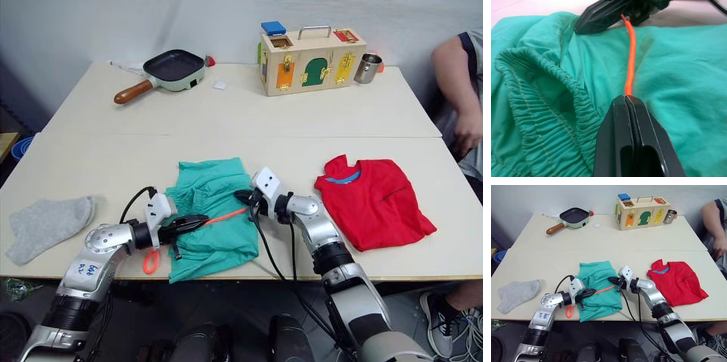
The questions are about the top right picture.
- point-to-point distance the orange drawstring at <630, 56>–the gathered waistband at <546, 122>: 3.2 inches
- the orange drawstring at <630, 56> vs the gathered waistband at <546, 122> nearer camera: the gathered waistband
- pixel <565, 63> rearward offset from pixel <551, 115>: 1.2 inches
- pixel <655, 77> z-depth: 4.0 inches
- sensor-to-pixel <525, 155> distance: 2.8 inches
- pixel <523, 76> distance from viewpoint: 3.9 inches
